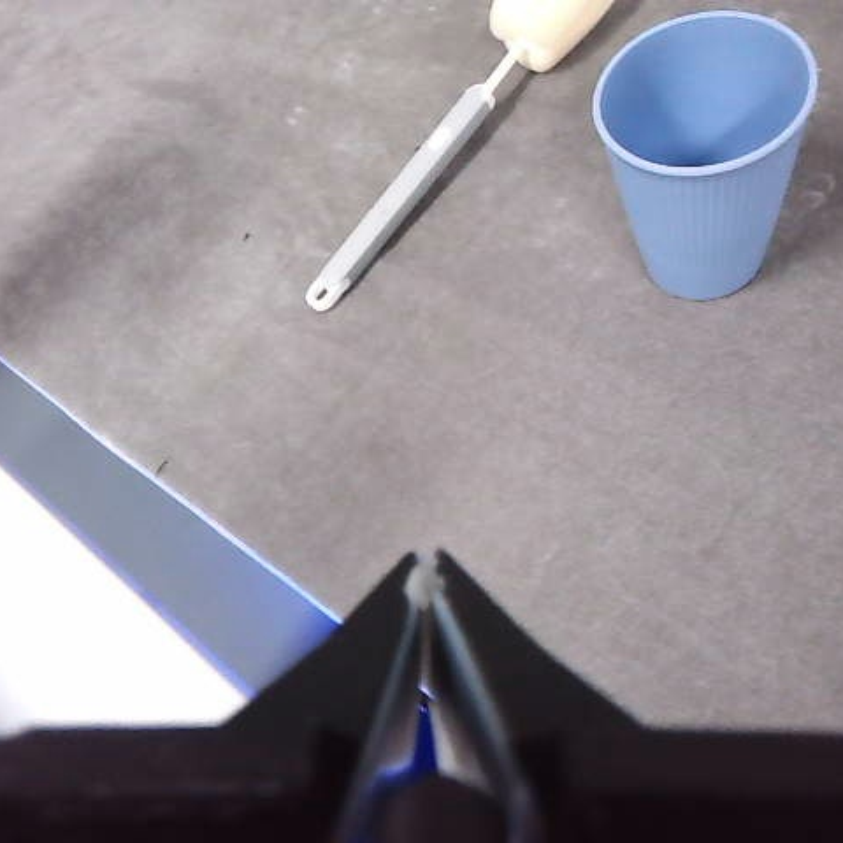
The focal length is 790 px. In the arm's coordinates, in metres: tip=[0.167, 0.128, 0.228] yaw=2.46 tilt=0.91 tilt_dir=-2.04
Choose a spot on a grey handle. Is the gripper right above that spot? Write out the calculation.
Grey handle: at (471, 109)
Spot straight below the gripper: (567, 746)
Error right in the picture ≈ -0.026 m
Error up in the picture ≈ 0.341 m
Picture right, in the arm's axes = (cos(yaw), sin(yaw)) = (cos(2.46), sin(2.46)) = (-0.777, 0.630)
Picture up, in the arm's axes = (-sin(yaw), cos(yaw)) = (-0.630, -0.777)
Move = error right × picture right + error up × picture up = -0.026 × (-0.777, 0.630) + 0.341 × (-0.630, -0.777) = (-0.195, -0.281) m
Target = tip + move = (0.167, 0.128) + (-0.195, -0.281) = (-0.028, -0.153) m
Length of the move = √((-0.195)² + (-0.281)²) = 0.342 m
Lined up (within 0.02 m)? 0.342 ≥ 0.02, so no
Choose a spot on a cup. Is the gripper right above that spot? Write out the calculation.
Cup: at (705, 100)
Spot straight below the gripper: (567, 746)
Error right in the picture ≈ 0.089 m
Error up in the picture ≈ 0.255 m
Picture right, in the arm's axes = (cos(yaw), sin(yaw)) = (cos(2.46), sin(2.46)) = (-0.777, 0.630)
Picture up, in the arm's axes = (-sin(yaw), cos(yaw)) = (-0.630, -0.777)
Move = error right × picture right + error up × picture up = 0.089 × (-0.777, 0.630) + 0.255 × (-0.630, -0.777) = (-0.230, -0.142) m
Target = tip + move = (0.167, 0.128) + (-0.230, -0.142) = (-0.063, -0.014) m
Length of the move = √((-0.230)² + (-0.142)²) = 0.270 m
Lined up (within 0.02 m)? 0.270 ≥ 0.02, so no
